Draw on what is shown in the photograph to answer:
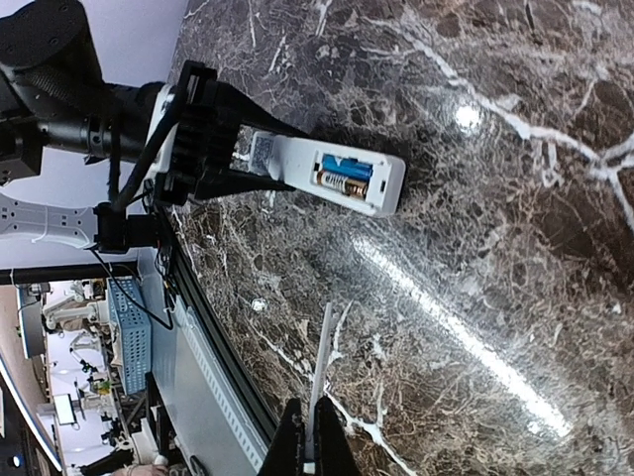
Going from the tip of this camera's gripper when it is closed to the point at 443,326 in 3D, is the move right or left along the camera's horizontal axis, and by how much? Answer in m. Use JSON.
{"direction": "right", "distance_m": 0.075}

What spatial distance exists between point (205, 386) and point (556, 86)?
1.764ft

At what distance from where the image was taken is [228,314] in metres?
0.390

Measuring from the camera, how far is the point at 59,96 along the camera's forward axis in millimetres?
150

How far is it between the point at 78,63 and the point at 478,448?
31.6cm

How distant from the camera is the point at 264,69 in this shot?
1.015 ft

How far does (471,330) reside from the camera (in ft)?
0.529

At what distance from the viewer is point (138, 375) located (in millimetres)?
791

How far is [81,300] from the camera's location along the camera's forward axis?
3.948 ft

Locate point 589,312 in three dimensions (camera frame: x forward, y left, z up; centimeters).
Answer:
(11.2, -12.5, -3.3)

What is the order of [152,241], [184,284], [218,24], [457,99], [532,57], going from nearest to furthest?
[532,57] → [457,99] → [218,24] → [184,284] → [152,241]

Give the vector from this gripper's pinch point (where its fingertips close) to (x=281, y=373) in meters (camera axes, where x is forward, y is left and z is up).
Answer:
(0.212, 0.025, -0.076)

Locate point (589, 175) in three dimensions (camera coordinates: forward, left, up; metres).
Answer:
(0.111, -0.123, 0.028)

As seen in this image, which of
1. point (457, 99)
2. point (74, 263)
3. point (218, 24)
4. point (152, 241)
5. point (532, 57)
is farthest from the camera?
point (74, 263)

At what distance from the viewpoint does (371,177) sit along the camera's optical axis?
0.624ft

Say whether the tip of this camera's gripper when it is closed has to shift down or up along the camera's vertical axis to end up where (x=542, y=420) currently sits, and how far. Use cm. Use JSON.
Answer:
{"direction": "down", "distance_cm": 3.9}

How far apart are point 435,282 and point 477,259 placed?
29mm

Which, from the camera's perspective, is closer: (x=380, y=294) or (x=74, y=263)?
(x=380, y=294)

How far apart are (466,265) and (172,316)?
542mm

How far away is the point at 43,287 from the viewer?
861 millimetres

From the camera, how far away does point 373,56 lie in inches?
7.96

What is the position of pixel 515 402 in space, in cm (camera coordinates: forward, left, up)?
(13.8, -10.7, -8.4)

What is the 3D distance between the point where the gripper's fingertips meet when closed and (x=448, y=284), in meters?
0.113

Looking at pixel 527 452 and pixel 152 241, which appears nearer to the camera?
pixel 527 452

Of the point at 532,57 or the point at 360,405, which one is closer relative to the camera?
the point at 532,57

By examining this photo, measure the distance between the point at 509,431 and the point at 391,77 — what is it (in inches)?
8.58

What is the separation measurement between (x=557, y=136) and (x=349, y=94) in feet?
0.470
